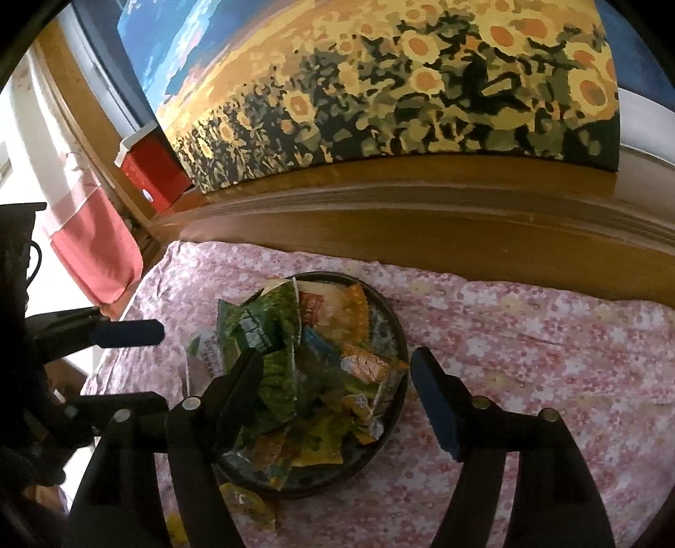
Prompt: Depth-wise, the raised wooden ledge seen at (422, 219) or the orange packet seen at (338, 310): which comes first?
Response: The raised wooden ledge

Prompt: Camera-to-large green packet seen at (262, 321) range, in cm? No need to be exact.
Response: 16 centimetres

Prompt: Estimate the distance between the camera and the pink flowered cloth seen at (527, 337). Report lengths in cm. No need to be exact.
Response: 11 centimetres

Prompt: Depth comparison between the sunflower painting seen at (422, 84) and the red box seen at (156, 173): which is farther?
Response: The red box

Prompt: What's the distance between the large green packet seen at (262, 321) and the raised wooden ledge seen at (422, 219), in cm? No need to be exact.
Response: 11 centimetres

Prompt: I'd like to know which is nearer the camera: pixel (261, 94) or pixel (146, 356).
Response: Pixel (261, 94)

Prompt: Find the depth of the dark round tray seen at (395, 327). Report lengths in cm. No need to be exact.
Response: 16 centimetres

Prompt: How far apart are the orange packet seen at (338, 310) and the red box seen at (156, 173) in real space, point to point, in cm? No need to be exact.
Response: 59 centimetres

